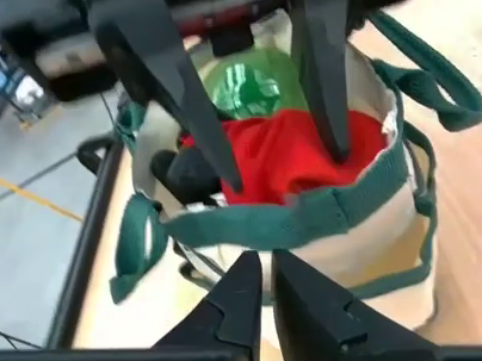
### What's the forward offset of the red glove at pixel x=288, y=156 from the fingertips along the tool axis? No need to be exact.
Around 5 cm

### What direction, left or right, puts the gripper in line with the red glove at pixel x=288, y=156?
Right

